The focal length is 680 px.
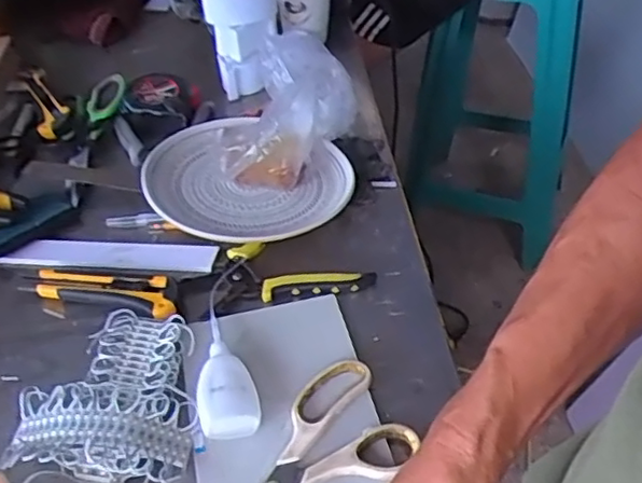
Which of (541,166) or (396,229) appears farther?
(541,166)

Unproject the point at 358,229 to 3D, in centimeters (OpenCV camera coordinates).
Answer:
(3.7, -1.2, 67.5)

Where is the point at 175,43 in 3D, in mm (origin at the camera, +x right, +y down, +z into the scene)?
(-211, -286, 982)

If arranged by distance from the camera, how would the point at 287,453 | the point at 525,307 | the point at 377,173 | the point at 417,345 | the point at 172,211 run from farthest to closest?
the point at 377,173
the point at 172,211
the point at 417,345
the point at 287,453
the point at 525,307

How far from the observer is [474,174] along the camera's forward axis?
2023 mm

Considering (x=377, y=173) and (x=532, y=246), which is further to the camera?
(x=532, y=246)

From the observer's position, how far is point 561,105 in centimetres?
152.3

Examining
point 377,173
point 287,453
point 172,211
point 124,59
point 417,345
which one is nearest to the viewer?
point 287,453

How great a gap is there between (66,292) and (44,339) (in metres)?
0.046

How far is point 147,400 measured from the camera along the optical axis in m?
0.500

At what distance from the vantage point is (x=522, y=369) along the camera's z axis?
334mm

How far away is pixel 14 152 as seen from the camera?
772 mm

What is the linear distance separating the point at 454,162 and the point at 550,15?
646 millimetres

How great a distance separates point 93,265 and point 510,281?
3.995 ft

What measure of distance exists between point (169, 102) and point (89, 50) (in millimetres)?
293

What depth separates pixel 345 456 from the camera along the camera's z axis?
0.477 metres

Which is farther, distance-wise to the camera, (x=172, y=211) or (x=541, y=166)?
(x=541, y=166)

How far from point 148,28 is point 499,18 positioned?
1822 mm

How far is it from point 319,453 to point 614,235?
253mm

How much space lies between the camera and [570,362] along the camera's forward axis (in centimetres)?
34.3

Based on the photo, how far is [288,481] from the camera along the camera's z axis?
47.2cm

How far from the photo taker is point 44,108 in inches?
30.87

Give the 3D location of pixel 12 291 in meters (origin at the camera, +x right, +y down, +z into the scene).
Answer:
(-0.281, 0.046, 0.618)
